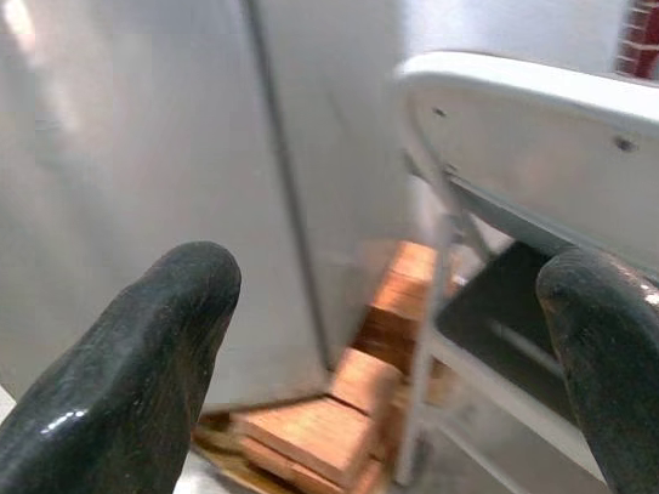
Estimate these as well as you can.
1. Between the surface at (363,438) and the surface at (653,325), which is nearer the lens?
surface at (653,325)
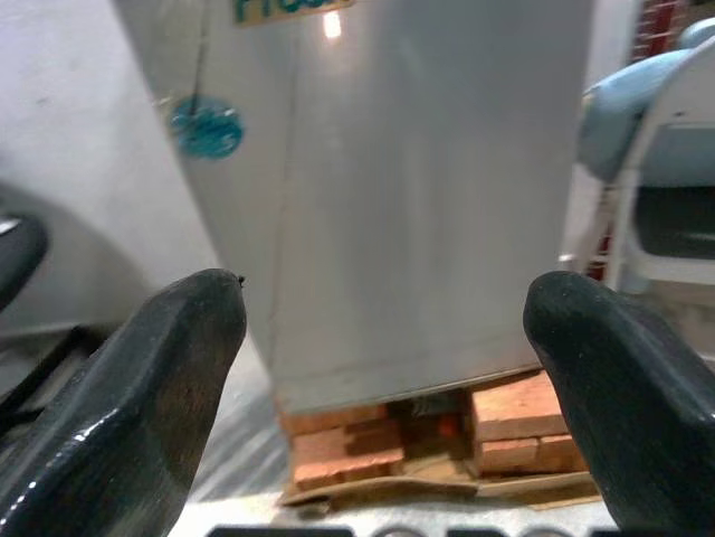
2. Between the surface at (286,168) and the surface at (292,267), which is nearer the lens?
surface at (286,168)
